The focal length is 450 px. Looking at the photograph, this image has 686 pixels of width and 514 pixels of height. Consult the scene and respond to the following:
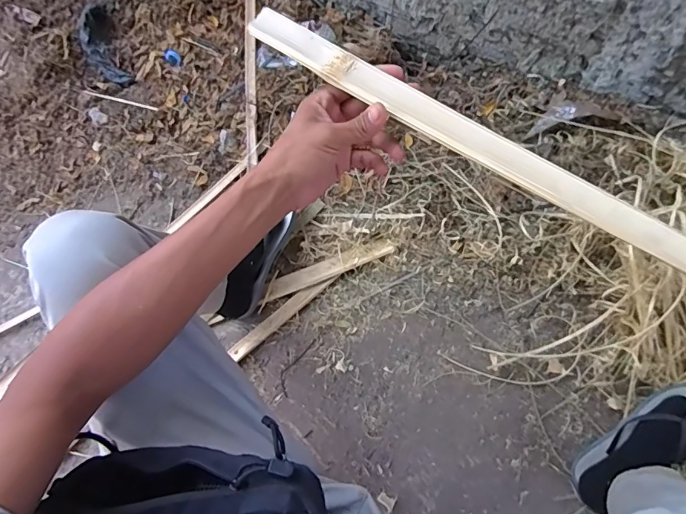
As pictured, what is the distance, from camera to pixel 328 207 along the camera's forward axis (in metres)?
0.960

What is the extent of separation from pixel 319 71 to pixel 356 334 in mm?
586

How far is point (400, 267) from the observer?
0.921 meters

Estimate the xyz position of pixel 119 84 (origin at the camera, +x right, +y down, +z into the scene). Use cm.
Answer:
(-53.6, -41.3, 109.2)

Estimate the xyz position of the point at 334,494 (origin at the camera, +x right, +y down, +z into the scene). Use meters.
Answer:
(-0.009, 0.256, 0.489)

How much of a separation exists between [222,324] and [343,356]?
247 millimetres

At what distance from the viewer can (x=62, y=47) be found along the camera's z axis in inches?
42.15

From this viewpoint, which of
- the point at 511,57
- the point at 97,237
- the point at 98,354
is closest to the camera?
the point at 98,354

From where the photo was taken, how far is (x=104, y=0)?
109.1cm

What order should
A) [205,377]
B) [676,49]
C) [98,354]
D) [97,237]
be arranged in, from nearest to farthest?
1. [98,354]
2. [97,237]
3. [205,377]
4. [676,49]

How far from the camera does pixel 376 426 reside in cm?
82.7

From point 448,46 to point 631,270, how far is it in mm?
612

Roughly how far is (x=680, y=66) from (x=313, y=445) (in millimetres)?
919

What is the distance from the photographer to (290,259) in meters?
0.933

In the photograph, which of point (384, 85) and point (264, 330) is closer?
point (384, 85)

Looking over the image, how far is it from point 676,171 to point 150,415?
86.5 cm

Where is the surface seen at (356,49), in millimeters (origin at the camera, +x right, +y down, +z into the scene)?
(29, -468, 1026)

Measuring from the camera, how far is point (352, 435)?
822mm

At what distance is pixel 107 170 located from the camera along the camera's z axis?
1.051 m

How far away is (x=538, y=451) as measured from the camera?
2.618 ft

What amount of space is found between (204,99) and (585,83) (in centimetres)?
80.6

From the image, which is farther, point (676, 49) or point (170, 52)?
point (170, 52)
